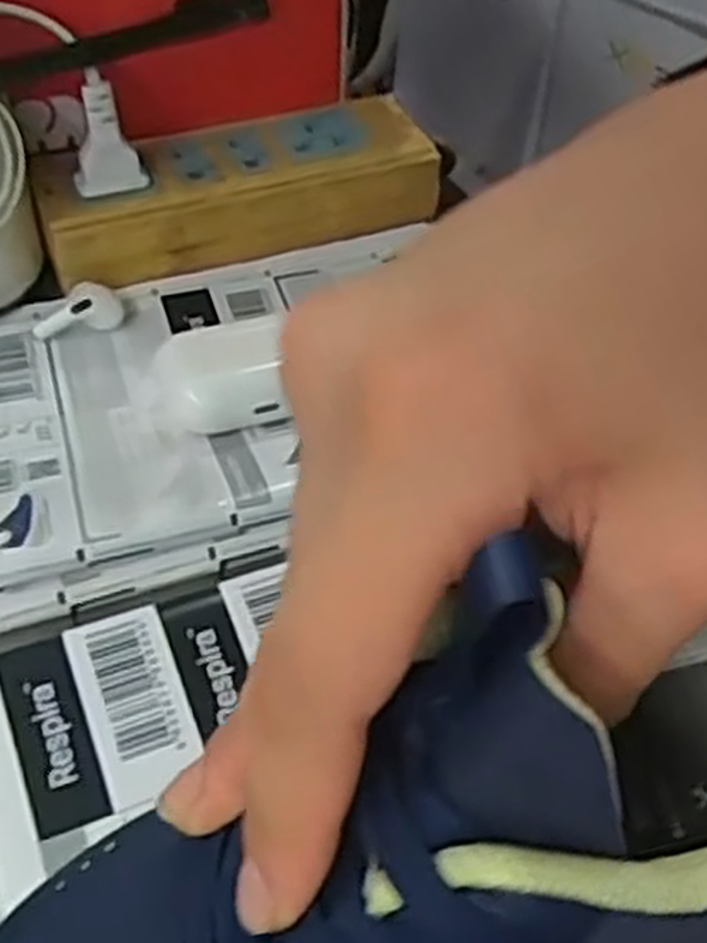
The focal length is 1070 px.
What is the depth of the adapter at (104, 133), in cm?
38.1
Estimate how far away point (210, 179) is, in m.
0.404
